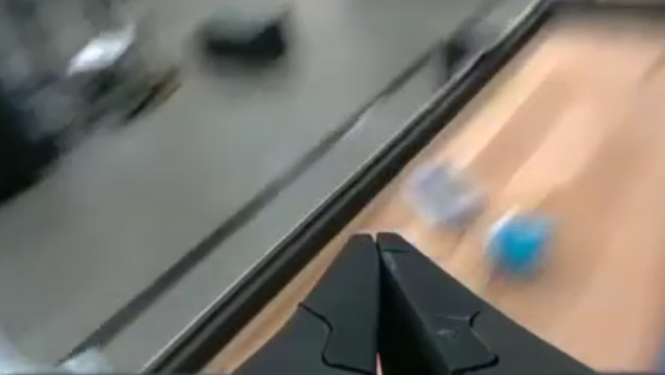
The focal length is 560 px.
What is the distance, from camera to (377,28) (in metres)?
3.013

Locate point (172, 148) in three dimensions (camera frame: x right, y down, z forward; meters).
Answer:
(-0.705, -0.172, 2.438)

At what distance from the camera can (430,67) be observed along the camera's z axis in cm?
251.0

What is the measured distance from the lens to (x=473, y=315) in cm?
7.2

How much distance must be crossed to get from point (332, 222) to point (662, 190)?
25.2 centimetres

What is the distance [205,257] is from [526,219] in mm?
1496

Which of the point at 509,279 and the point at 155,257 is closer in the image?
the point at 509,279

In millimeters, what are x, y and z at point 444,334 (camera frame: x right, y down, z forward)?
(13, 17, 67)

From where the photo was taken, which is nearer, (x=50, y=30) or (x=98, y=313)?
(x=98, y=313)

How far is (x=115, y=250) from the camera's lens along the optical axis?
1929mm

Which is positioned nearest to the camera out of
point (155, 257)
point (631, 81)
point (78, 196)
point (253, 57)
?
point (631, 81)

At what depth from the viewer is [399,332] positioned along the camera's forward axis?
0.270ft

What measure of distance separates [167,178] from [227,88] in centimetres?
75.2

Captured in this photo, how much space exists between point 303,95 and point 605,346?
2323 millimetres

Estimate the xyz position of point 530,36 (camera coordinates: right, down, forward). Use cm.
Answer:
(23.9, -18.2, 66.6)

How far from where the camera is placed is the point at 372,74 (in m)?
2.586

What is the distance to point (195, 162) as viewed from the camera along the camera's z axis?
2.290 m

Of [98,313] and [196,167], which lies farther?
[196,167]

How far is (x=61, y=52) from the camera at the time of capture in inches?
134.78

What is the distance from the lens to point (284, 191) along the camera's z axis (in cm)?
199.7

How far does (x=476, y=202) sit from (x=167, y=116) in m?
2.508

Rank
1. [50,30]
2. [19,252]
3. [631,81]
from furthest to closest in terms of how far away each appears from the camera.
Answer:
[50,30], [19,252], [631,81]

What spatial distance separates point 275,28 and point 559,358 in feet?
9.823
